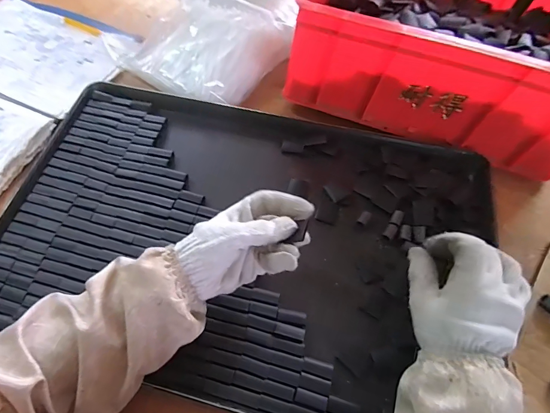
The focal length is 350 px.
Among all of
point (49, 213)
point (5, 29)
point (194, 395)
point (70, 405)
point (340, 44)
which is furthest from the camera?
point (5, 29)

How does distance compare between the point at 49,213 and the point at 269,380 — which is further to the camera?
the point at 49,213

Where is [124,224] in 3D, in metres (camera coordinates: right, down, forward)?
(-0.193, 0.023, 0.419)

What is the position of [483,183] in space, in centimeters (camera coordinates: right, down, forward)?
(26.9, -2.6, 51.0)

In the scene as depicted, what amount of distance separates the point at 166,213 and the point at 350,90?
1.000ft

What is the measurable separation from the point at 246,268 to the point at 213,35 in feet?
1.338

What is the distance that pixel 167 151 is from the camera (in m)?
0.484

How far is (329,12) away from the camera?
45.0 centimetres

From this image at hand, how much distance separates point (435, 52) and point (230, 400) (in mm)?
449

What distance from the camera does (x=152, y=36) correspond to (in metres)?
0.580

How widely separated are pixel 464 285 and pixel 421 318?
48 mm

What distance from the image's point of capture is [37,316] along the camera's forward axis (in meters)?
0.286

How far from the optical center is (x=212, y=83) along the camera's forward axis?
0.546 meters

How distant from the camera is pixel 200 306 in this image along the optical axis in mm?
347

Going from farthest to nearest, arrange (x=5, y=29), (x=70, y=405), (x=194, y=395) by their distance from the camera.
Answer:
(x=5, y=29) → (x=194, y=395) → (x=70, y=405)

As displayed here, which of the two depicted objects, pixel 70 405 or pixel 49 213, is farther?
pixel 49 213

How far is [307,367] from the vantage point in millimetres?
353

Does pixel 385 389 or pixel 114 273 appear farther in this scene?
pixel 385 389

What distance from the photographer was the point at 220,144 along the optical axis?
1.720 feet

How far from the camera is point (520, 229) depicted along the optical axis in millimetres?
503

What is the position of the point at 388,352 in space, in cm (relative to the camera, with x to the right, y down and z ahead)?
(12.0, 15.9, 38.3)

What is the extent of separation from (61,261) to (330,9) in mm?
439

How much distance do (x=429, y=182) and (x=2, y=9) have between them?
813mm
